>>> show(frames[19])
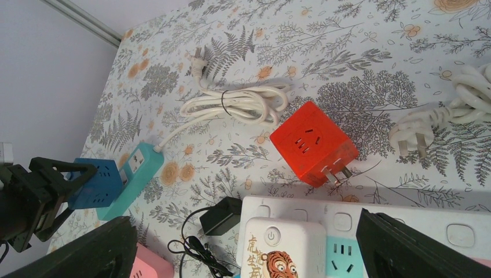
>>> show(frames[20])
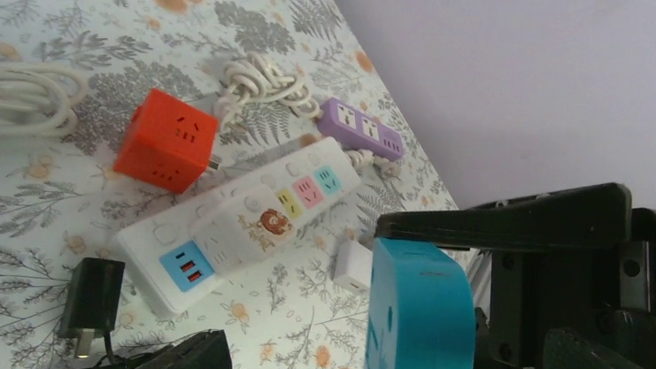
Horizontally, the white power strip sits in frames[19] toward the right.
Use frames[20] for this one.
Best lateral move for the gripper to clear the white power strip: right.
